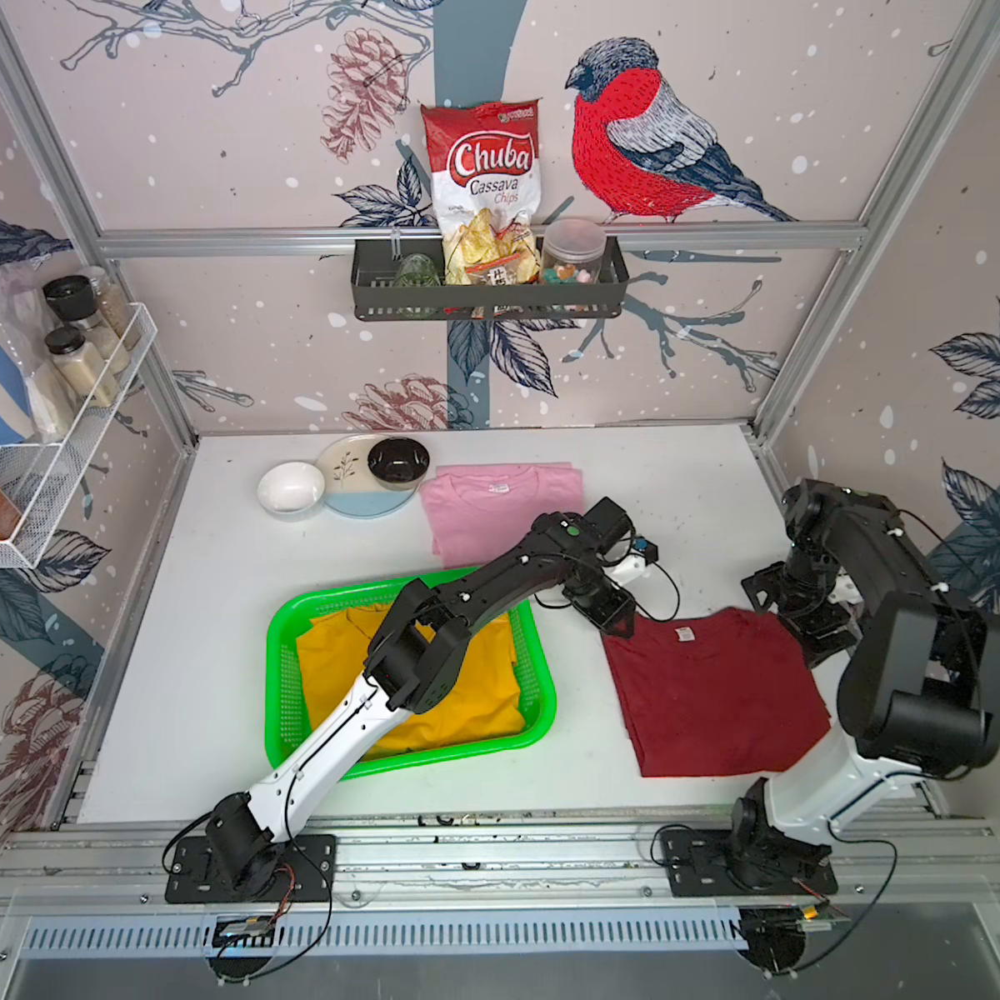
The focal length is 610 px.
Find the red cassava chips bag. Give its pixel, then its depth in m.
(485, 178), 0.809 m
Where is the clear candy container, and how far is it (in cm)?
(575, 247), 83.2 cm
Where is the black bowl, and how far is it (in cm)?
(398, 462), 114.4 cm
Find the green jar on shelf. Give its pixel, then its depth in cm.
(417, 267), 92.0 cm
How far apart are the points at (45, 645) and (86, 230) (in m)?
0.61
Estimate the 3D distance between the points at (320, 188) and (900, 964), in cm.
123.4
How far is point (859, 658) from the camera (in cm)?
51.2
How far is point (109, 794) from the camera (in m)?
0.81
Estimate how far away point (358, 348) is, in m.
1.15
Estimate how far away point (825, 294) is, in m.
1.03
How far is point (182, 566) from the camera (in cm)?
105.4
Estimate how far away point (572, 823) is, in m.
0.81
